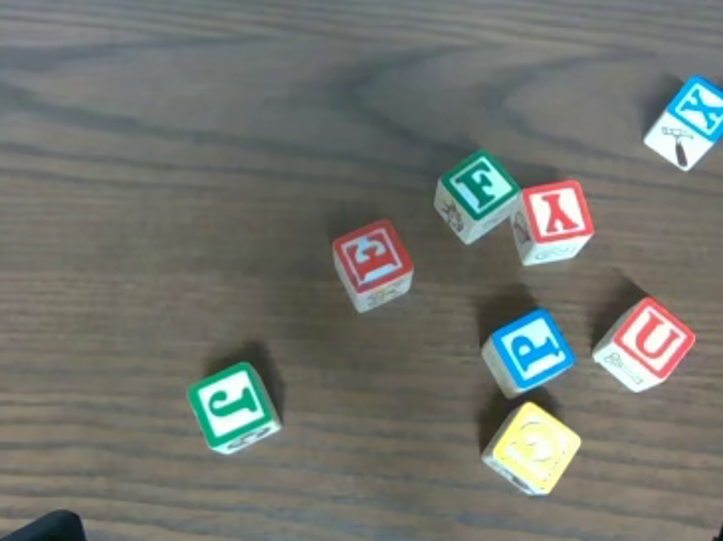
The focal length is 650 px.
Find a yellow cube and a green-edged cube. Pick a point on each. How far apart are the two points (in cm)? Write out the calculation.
Yellow cube: at (529, 452), depth: about 28.3 cm
Green-edged cube: at (228, 399), depth: about 28.4 cm
Difference across the image: about 13.5 cm
Depth difference = 28.4 - 28.3 = 0.1 cm
Distance = sqrt(difference across the image^2 + depth difference^2) = sqrt(13.5^2 + 0.1^2) = 13.5 cm
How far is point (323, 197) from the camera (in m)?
0.345
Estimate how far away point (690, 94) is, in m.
0.336
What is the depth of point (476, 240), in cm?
34.1
